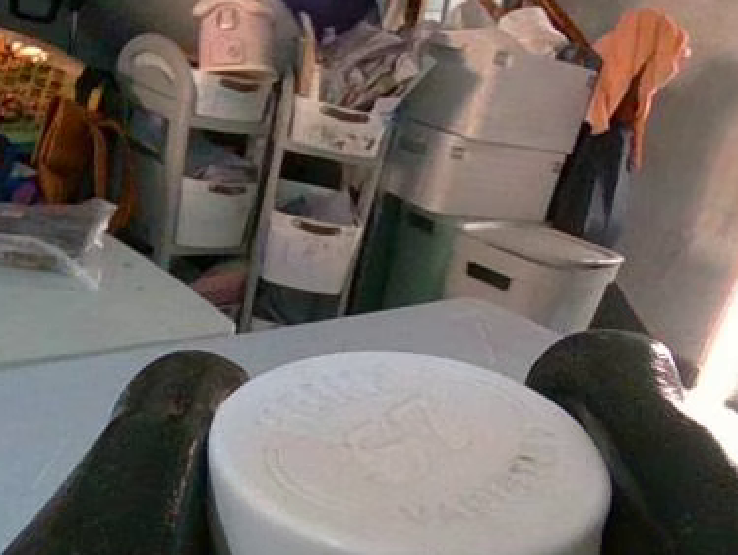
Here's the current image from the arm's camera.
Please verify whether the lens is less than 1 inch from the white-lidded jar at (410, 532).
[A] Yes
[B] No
B
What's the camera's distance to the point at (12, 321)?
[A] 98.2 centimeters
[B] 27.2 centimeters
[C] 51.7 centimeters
A
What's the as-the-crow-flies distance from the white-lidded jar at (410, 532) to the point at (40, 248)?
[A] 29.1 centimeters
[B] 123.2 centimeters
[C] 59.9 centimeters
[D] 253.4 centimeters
B
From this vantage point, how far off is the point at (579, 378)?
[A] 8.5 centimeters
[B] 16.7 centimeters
A
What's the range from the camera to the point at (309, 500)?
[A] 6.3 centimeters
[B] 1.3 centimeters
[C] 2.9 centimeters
A
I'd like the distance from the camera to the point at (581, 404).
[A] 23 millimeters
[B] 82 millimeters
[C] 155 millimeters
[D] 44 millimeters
B
